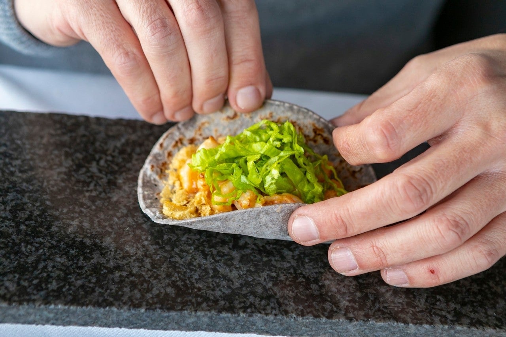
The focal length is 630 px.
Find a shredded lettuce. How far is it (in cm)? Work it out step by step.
Position in the image: (267, 165)
Opposite edges: (193, 159), (335, 172)
Size in the image = sqrt((335 - 193)^2 + (172 - 159)^2) = 143 px
True size: about 6.6 cm
Depth = focal length * true size / size in the image = 630 * 6.6 / 143 = 29.1 cm
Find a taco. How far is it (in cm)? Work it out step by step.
Position in the image: (233, 171)
Opposite edges: (137, 183), (370, 167)
Size in the image = sqrt((370 - 137)^2 + (183 - 167)^2) = 234 px
True size: about 11.2 cm
Depth = focal length * true size / size in the image = 630 * 11.2 / 234 = 30.2 cm
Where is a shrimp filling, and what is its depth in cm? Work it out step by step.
Position in the image: (222, 192)
Opposite edges: (163, 187), (344, 191)
Size in the image = sqrt((344 - 163)^2 + (191 - 187)^2) = 181 px
True size: about 8.4 cm
Depth = focal length * true size / size in the image = 630 * 8.4 / 181 = 29.2 cm
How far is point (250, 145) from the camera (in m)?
0.294
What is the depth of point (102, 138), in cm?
34.5
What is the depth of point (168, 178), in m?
0.315
